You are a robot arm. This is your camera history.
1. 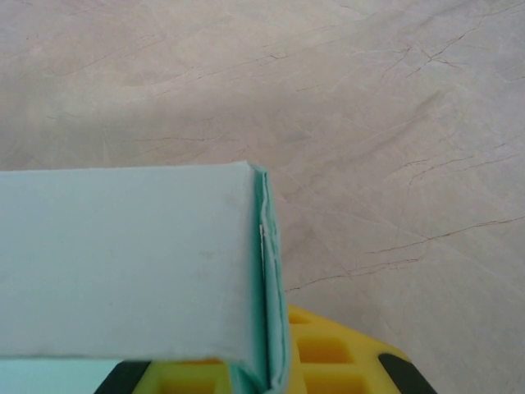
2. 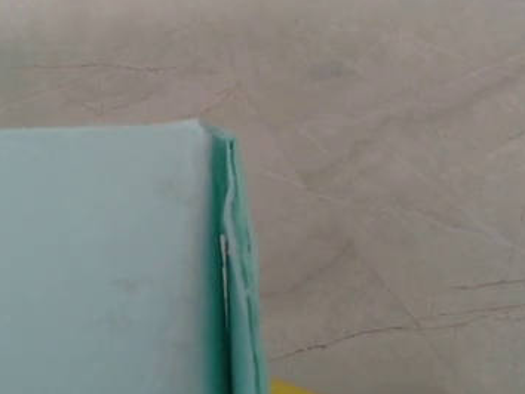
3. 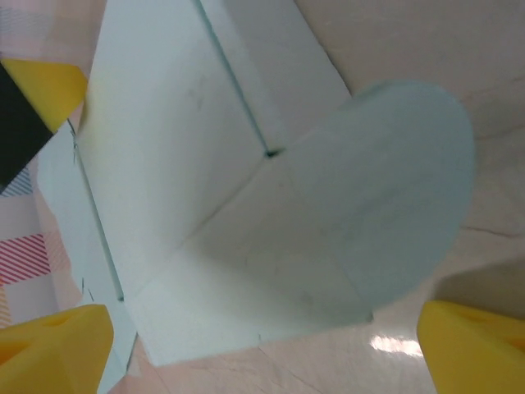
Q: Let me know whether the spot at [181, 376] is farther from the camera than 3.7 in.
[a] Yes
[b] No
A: a
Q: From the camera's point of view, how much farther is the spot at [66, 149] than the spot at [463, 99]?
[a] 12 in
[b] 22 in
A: a
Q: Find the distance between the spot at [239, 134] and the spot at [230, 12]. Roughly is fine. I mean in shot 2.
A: 2 in
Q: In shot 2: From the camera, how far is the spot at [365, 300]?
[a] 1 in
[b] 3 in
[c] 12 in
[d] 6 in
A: d
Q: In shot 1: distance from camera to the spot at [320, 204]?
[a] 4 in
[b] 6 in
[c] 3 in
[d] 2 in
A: b
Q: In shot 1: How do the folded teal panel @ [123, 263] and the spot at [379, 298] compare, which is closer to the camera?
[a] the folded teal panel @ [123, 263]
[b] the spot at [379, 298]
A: a
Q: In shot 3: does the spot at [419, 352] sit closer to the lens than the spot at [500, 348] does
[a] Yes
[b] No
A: b
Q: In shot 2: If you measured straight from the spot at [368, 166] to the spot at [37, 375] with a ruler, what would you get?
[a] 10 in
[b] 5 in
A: b
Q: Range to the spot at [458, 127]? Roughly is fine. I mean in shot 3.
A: 3 in
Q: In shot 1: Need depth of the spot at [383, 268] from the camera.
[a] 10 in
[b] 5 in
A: b
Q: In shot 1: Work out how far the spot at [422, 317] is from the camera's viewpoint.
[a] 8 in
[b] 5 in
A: b
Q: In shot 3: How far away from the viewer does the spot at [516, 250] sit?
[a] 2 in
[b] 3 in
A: b
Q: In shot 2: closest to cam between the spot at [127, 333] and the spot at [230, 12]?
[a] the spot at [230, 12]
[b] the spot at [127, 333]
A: b
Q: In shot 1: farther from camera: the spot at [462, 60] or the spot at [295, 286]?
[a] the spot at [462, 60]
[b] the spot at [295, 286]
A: a
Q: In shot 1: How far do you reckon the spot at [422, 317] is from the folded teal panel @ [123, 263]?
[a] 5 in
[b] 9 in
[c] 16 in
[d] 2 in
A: a
